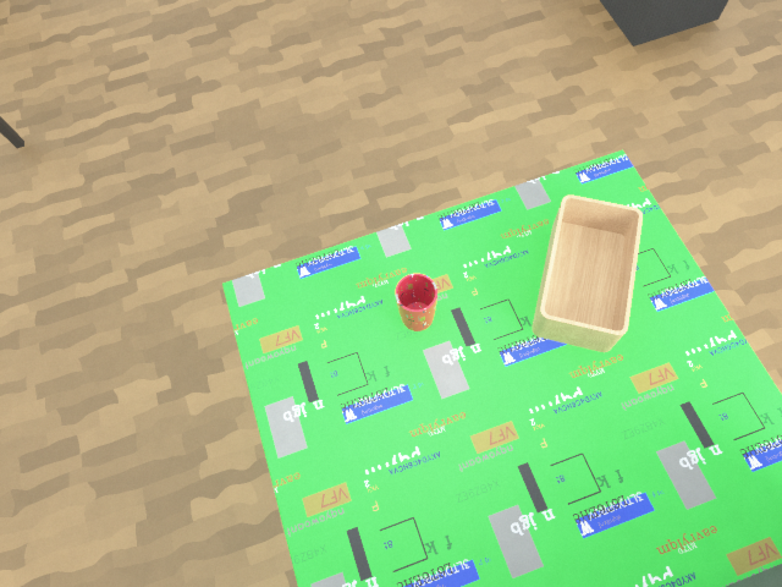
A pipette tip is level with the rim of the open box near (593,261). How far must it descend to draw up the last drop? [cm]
7.8
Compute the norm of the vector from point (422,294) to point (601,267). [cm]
32.1
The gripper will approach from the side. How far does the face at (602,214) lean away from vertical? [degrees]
0
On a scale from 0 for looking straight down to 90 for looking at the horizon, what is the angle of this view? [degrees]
24
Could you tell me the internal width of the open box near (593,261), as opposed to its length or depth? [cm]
12.1
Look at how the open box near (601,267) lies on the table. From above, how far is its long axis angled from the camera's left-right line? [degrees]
74
